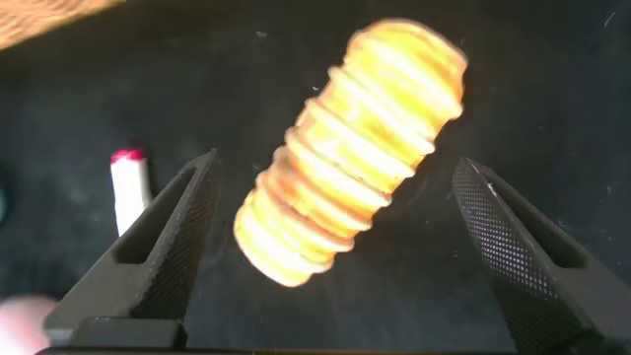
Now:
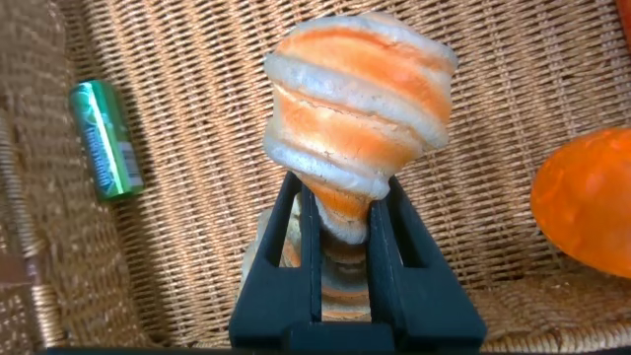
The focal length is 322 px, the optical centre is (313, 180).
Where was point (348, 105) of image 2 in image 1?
moved
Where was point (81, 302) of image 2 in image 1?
out of view
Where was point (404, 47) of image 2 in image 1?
moved
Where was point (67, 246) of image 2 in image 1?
out of view
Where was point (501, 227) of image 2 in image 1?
out of view
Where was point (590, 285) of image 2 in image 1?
out of view
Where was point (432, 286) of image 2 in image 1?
on the gripper
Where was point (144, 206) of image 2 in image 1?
out of view
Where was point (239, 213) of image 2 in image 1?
out of view
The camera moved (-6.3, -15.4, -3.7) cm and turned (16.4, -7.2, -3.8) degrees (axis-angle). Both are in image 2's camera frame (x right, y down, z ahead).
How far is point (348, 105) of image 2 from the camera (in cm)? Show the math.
Same point in image 1: it moved, so can't triangulate
Depth ~ 8.0 cm
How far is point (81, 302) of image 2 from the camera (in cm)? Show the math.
Same point in image 1: out of view, so can't triangulate
Depth ~ 20.1 cm
